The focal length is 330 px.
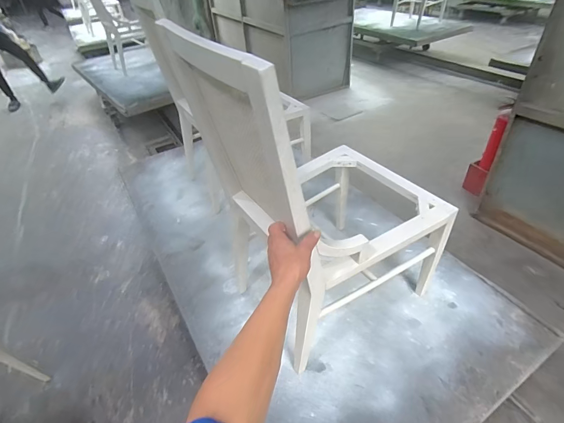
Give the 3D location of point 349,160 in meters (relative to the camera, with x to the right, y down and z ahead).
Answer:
(0.242, -0.184, 1.189)

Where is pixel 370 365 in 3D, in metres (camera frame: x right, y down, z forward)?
(0.281, 0.485, 1.043)

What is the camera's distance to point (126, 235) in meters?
2.23

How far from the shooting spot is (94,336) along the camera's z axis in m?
1.65

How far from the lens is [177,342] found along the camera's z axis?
1.59 m

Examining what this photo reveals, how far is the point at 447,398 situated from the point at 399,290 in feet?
1.24

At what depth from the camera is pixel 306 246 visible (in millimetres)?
591

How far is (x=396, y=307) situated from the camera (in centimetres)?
120.2

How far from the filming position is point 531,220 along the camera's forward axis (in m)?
1.84

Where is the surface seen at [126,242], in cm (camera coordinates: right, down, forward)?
(-102.3, 20.3, 217.7)

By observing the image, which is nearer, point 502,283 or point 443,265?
point 443,265

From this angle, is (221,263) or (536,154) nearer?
(221,263)

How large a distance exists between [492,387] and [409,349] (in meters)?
0.24

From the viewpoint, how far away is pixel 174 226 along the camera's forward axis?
1.59 m

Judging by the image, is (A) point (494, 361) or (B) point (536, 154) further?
(B) point (536, 154)

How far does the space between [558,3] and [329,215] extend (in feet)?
4.13

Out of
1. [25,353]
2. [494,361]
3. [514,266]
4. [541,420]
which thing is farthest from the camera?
[514,266]

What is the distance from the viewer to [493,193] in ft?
6.31

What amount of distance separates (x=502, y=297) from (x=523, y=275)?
2.620ft

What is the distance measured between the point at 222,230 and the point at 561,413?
1.52 metres

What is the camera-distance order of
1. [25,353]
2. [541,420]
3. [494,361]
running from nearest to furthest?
[494,361] → [541,420] → [25,353]

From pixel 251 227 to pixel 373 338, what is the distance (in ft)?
1.81

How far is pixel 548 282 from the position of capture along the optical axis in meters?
1.69
